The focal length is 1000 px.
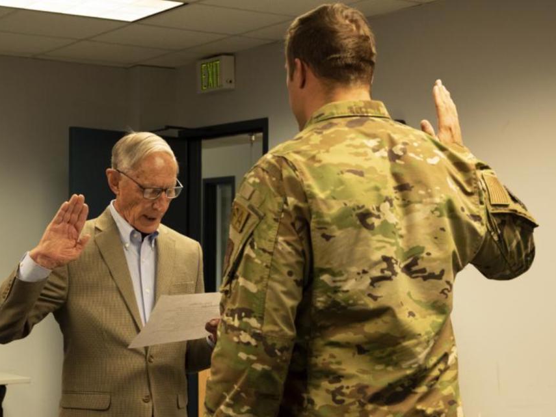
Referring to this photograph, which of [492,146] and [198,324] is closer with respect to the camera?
[198,324]

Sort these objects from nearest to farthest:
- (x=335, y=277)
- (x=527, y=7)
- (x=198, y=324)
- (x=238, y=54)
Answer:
1. (x=335, y=277)
2. (x=198, y=324)
3. (x=527, y=7)
4. (x=238, y=54)

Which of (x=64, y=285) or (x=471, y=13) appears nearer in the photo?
(x=64, y=285)

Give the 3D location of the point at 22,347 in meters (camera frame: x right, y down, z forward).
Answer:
(-1.69, 0.92, 6.67)

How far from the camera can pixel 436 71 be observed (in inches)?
201

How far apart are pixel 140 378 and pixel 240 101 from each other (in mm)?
3960

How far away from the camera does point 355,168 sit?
1689mm

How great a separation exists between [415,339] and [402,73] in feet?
12.4

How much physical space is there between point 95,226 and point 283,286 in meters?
1.28

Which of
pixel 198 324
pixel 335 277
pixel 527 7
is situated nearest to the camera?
pixel 335 277

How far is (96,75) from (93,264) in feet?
15.2

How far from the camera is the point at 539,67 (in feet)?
15.1

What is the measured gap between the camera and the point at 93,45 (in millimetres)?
6381

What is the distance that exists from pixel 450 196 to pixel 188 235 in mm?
5306

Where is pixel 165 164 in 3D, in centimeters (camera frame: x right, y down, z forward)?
(-32, -12, 284)

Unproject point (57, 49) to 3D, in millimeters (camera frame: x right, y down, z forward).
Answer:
(-1426, -1026, 6519)

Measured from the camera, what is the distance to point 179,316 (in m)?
2.59

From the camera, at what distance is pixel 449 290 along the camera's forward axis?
5.80 feet

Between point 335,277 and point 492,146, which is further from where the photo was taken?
point 492,146

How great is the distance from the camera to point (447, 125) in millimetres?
1958

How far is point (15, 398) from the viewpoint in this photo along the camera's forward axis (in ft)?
21.9

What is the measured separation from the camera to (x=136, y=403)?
2646 millimetres

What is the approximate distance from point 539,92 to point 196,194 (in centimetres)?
306
